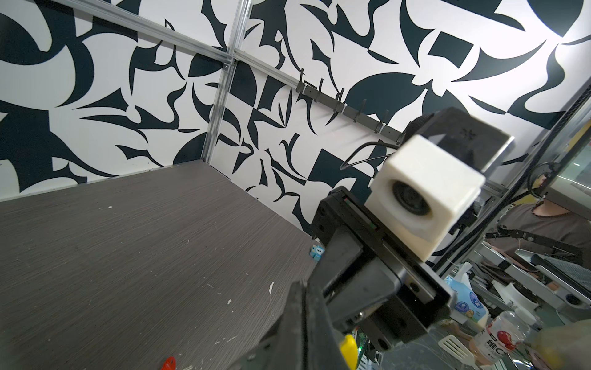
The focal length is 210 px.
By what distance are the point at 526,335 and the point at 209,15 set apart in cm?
129.7

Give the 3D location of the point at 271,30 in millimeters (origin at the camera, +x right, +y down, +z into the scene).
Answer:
(-118, -501, 753)

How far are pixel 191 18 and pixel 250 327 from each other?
810 millimetres

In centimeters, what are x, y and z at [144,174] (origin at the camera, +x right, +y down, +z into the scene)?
(-53.2, -0.7, 68.8)

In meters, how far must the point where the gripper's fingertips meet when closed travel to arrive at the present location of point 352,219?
0.065

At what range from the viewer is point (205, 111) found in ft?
2.792

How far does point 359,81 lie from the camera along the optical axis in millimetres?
686

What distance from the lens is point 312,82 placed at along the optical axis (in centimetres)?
73.8

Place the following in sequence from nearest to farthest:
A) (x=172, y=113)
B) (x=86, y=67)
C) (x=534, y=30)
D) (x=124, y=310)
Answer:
1. (x=124, y=310)
2. (x=86, y=67)
3. (x=534, y=30)
4. (x=172, y=113)

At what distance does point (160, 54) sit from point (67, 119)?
0.275 m

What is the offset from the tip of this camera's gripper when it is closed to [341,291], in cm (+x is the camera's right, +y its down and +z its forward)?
(2.2, 1.0, 2.3)

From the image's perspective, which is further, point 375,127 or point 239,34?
point 239,34

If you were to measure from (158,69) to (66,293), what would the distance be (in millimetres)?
554

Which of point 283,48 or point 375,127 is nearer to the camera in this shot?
point 375,127

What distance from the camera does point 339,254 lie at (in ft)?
0.419

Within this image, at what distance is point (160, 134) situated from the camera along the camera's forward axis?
724 millimetres

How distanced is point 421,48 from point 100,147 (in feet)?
3.164

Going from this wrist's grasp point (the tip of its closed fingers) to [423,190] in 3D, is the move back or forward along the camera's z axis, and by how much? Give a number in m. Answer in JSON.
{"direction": "back", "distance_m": 0.018}

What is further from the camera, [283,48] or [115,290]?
[283,48]

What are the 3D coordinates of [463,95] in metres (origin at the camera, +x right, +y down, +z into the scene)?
(0.464, -0.221, 0.598)

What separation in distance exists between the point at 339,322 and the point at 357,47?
29.16 inches

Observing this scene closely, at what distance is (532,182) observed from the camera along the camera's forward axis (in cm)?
43.7

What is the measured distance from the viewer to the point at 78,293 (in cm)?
36.6

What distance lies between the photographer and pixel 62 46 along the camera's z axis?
0.434 metres

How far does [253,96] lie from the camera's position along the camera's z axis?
0.834 m

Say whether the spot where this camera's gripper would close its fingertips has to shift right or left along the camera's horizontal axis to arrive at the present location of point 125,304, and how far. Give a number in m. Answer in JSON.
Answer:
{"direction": "left", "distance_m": 0.328}

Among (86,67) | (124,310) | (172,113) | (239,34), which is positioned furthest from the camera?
(239,34)
